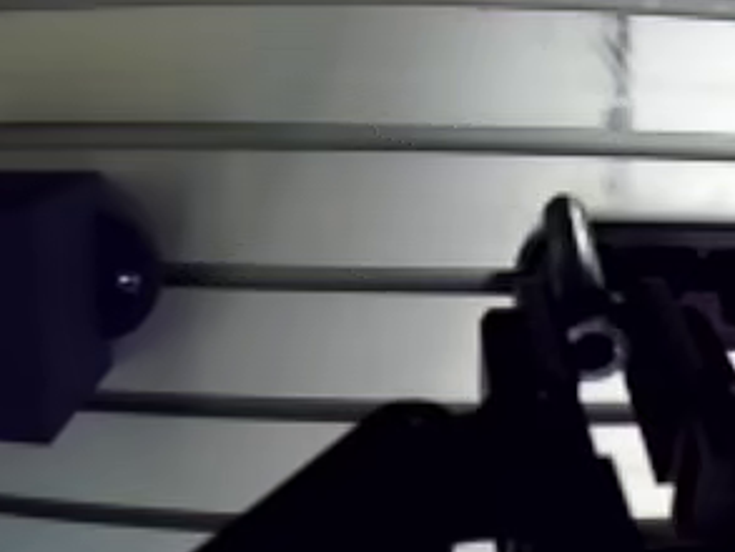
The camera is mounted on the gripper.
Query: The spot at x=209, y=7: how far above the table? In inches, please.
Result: Its height is 0.0 inches.
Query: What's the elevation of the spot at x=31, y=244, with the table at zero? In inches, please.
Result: Its height is 2.8 inches.
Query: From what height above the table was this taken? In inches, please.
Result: It's 12.9 inches up.
